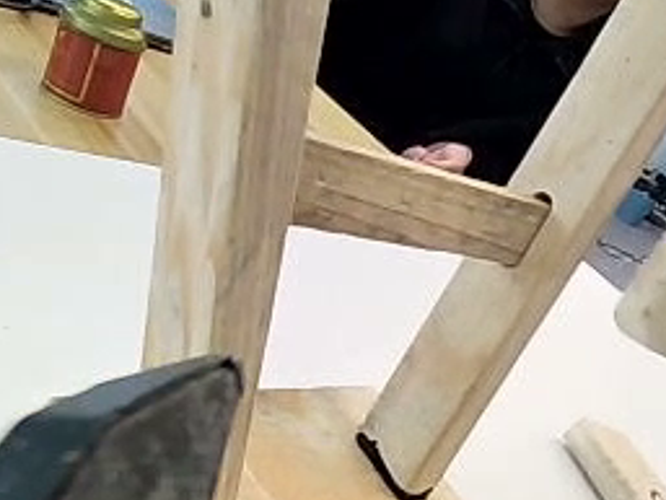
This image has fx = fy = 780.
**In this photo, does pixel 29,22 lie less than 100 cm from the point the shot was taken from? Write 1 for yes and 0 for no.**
1

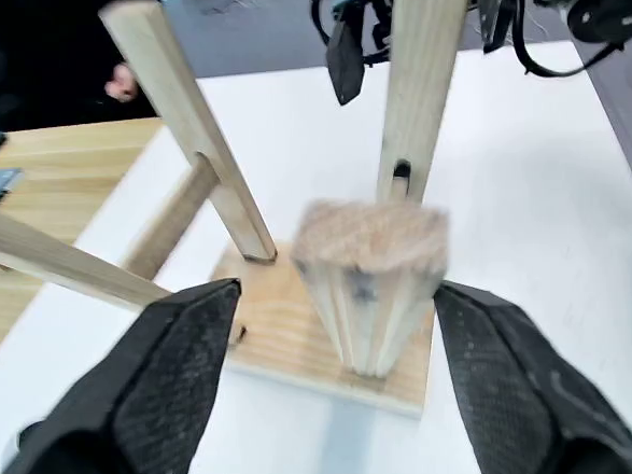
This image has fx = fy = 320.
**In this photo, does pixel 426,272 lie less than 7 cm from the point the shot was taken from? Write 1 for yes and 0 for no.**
0

